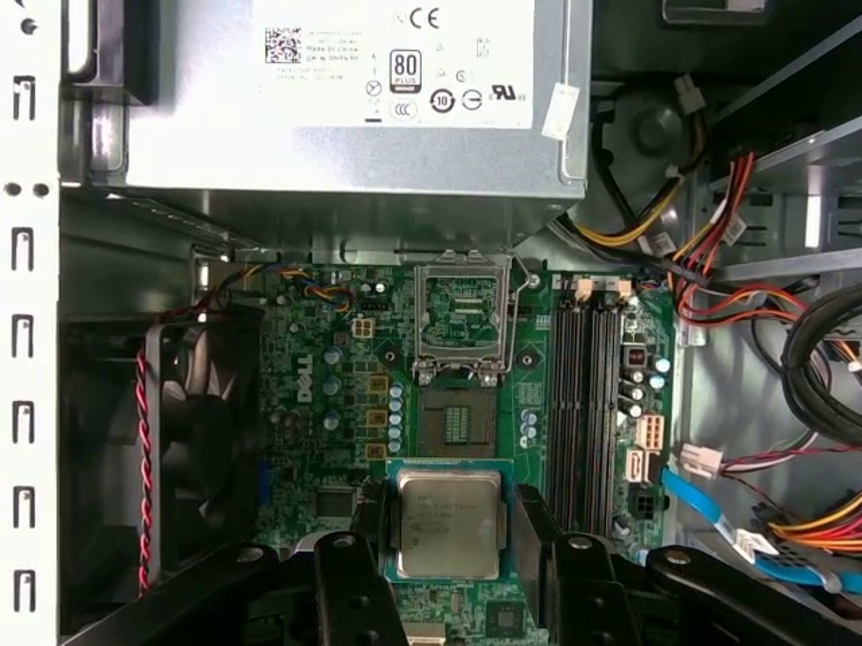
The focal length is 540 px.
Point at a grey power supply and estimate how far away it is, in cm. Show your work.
Location: (403, 93)
Endpoints: (128, 125), (586, 125)
Size in pixels = 586 − 128 = 458 px
Real size ≈ 12.8 cm
Depth = focal length × real size / size in pixels = 540 × 12.8 / 458 = 15.1 cm
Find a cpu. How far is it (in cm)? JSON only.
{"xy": [447, 525], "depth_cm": 15.7}
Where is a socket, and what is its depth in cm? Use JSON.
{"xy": [466, 312], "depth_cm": 29.1}
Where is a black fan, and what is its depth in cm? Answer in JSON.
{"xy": [202, 456], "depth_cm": 18.7}
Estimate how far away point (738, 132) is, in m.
0.263
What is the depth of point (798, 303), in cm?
26.4
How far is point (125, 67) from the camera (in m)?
0.137
